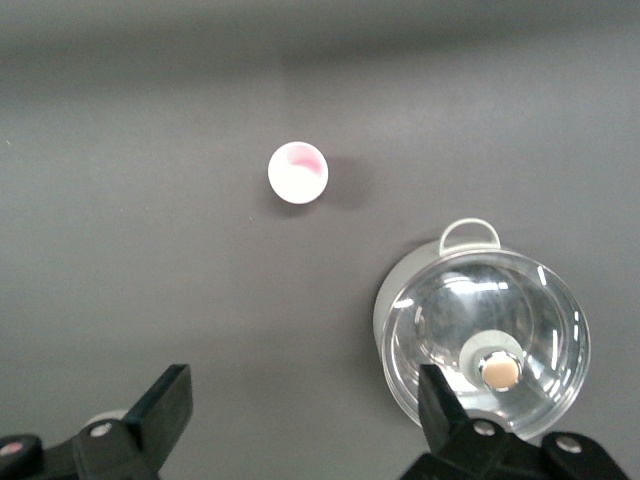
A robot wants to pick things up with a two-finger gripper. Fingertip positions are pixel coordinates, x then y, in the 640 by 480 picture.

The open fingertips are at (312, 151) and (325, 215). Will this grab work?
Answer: No

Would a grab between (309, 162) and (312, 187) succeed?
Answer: No

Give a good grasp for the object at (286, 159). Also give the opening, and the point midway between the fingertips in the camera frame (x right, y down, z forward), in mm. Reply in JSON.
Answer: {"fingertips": [[287, 203], [318, 146]], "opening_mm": 90, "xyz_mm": [-28, -92, 543]}

